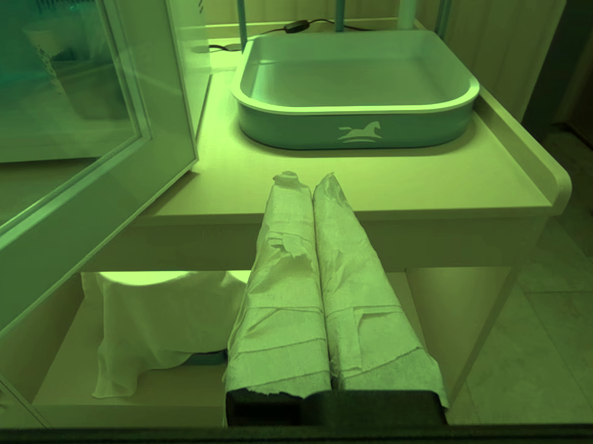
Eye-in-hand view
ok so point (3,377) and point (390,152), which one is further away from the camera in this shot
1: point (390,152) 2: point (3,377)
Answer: 2
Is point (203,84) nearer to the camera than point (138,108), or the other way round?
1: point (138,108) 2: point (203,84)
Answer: 1
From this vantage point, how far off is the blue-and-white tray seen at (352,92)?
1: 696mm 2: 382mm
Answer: 1
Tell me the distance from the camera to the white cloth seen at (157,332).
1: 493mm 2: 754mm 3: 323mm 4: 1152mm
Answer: 2
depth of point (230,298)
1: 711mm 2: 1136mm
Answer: 1
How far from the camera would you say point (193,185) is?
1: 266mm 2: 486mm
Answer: 2
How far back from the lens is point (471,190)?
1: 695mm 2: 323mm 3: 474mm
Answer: 3
